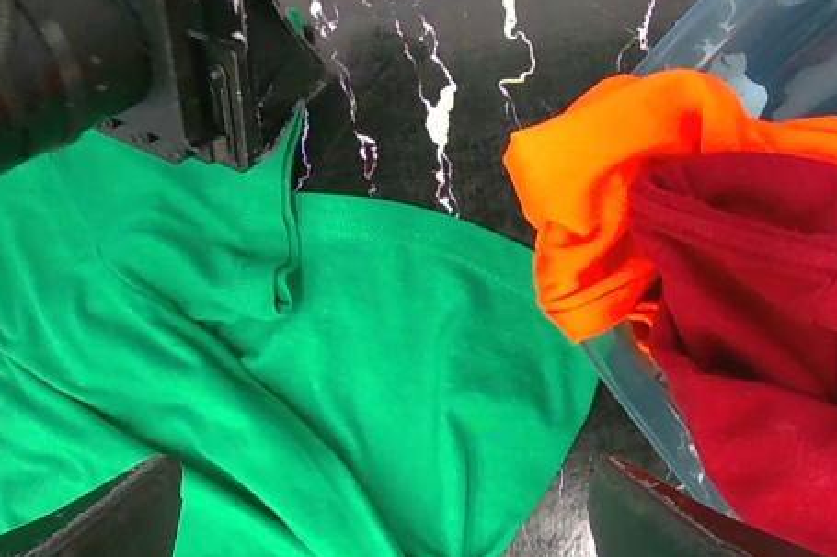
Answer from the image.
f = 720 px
Q1. To line up sideways with the orange shirt at x=622, y=171, should the gripper move to the left or to the right?
A1. Right.

Q2. The maroon-red shirt at x=806, y=337 stays where it is. Does the orange shirt at x=622, y=171 need to move up or down in the image to get there?
A2. Down.

Q3. Toward which side of the image, left or right, must the maroon-red shirt at x=806, y=337 move to be horizontally centred?
A3. Left.

